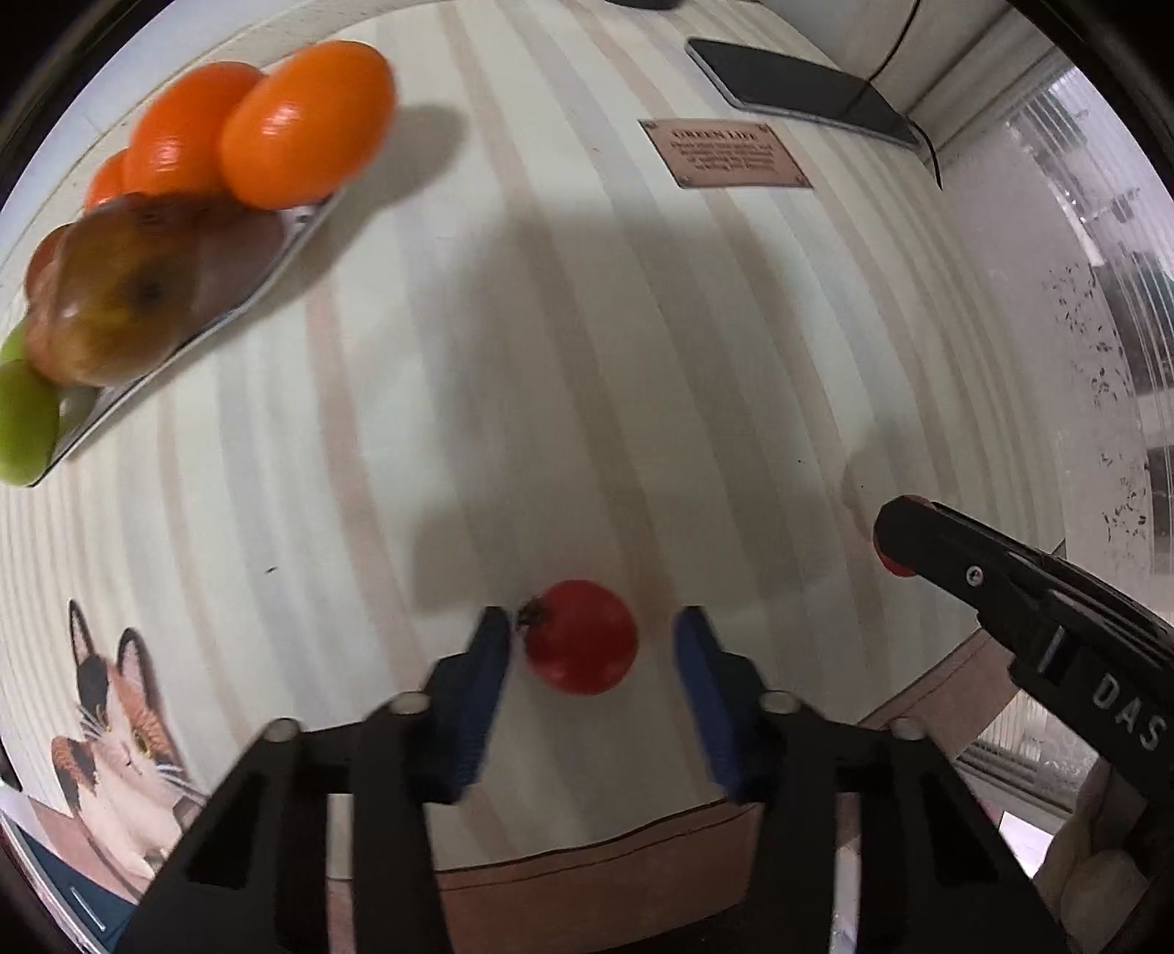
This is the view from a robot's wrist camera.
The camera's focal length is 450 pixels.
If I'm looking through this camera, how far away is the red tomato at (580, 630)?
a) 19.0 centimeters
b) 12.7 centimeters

b)

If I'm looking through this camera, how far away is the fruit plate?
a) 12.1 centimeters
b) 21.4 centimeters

a)

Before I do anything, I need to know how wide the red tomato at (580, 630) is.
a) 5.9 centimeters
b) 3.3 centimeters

b)

